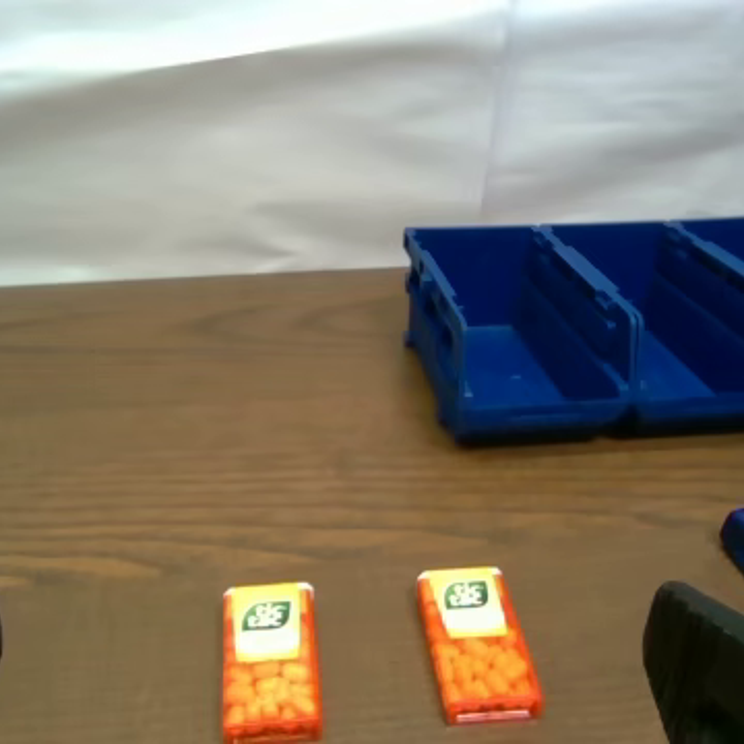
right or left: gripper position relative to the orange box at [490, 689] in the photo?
Left

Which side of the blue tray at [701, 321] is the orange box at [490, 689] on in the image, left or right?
Left

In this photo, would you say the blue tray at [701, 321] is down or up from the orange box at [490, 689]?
Up

